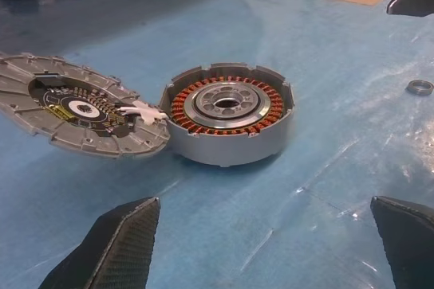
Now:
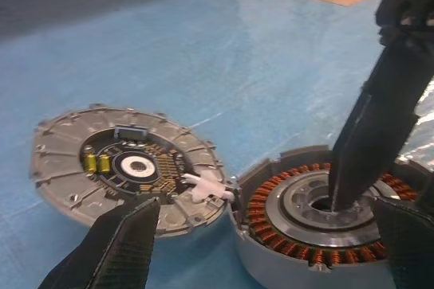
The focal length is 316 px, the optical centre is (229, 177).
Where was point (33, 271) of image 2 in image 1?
out of view
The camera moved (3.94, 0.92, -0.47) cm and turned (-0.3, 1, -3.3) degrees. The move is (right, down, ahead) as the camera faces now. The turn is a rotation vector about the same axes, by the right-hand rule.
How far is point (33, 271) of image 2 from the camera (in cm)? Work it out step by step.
Match in image 1: out of view, so can't triangulate
Depth by eye ≈ 15.8 cm
